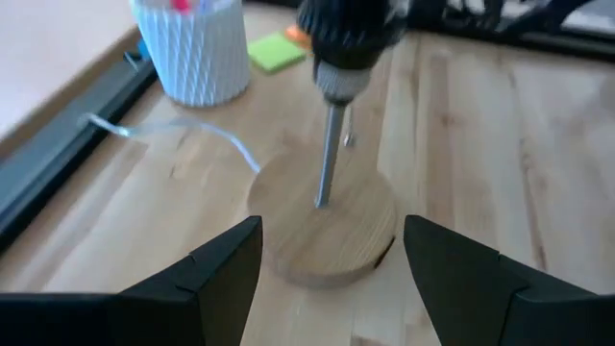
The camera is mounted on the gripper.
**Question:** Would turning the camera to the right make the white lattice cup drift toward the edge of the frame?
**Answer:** yes

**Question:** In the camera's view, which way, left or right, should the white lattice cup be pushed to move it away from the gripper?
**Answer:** left

